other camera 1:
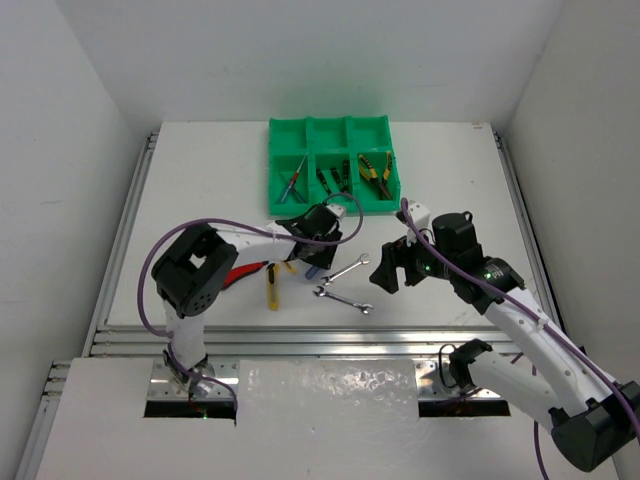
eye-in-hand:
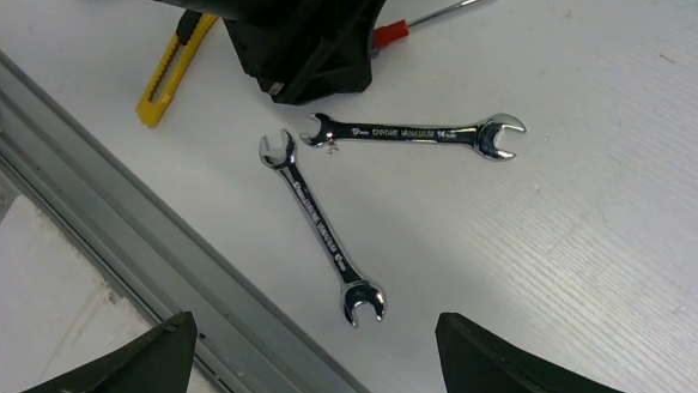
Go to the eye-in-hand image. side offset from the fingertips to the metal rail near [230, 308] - Left by 67 mm.
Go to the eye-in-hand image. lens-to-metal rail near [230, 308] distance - 364 mm.
